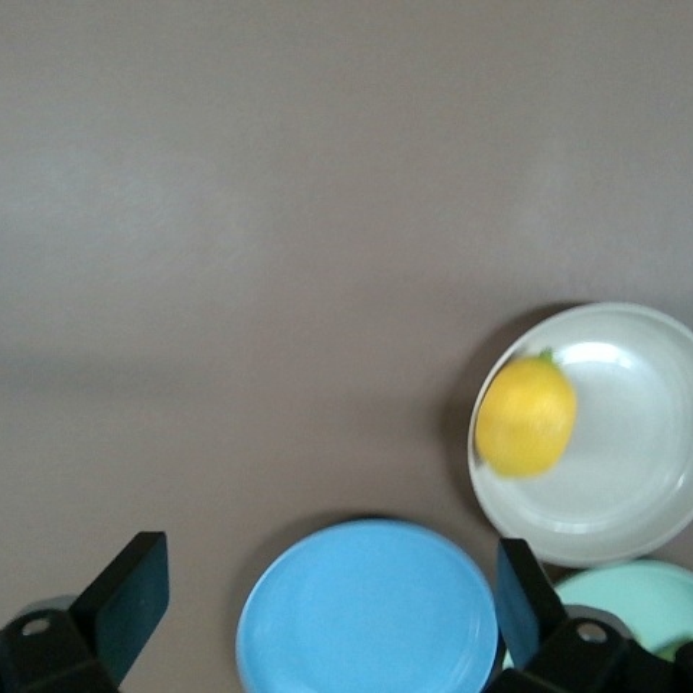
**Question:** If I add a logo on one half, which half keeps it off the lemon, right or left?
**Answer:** left

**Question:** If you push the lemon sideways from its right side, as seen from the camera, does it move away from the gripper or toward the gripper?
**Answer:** toward the gripper

